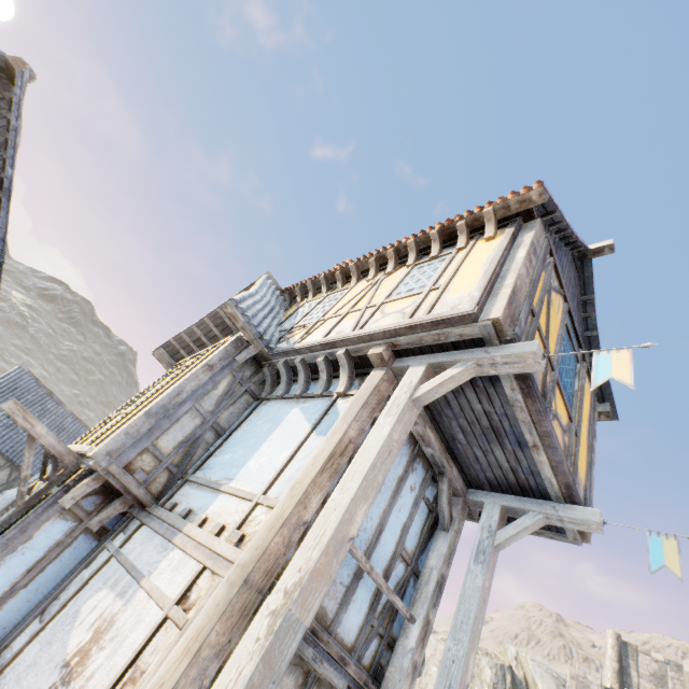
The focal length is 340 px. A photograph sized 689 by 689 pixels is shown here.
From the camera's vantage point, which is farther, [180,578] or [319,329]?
[319,329]

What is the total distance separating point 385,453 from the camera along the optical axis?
3418 mm

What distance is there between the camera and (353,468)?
3.32m

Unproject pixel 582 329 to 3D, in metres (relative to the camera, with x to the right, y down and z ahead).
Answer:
(5.20, -0.32, 7.51)

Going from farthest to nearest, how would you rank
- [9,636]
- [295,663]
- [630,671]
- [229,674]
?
[630,671], [9,636], [295,663], [229,674]

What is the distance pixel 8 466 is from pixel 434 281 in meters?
20.6

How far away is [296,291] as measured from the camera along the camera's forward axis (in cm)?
930

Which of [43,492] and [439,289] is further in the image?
[43,492]

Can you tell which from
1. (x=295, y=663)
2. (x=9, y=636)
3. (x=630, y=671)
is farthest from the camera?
(x=630, y=671)

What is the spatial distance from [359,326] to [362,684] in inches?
166

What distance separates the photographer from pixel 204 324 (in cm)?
977

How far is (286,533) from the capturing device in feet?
10.4

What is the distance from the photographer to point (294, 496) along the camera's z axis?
11.2 ft

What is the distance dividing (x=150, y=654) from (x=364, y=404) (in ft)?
9.78

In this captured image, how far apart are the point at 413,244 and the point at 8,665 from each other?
315 inches

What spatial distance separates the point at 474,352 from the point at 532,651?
307ft

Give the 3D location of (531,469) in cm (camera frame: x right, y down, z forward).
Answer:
(258, 173, 475)

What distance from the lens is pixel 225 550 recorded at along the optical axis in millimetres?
3477

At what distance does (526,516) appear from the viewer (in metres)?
4.92

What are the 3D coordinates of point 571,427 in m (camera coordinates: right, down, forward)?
(3.35, 1.23, 5.10)

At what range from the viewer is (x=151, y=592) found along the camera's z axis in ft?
11.6

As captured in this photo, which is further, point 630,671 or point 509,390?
point 630,671

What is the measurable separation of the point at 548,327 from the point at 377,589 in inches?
167
